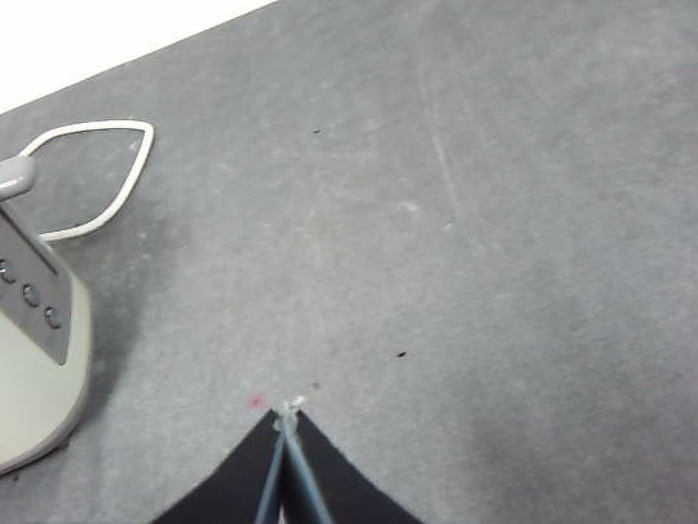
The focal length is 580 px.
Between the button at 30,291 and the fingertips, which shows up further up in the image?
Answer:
the button at 30,291
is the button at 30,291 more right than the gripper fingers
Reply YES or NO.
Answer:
NO
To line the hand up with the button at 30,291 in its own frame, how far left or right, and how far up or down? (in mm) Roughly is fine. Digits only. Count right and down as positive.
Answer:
(-148, 38)
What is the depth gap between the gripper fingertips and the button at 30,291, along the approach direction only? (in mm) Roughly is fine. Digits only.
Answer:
195
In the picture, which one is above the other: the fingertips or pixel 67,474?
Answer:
the fingertips
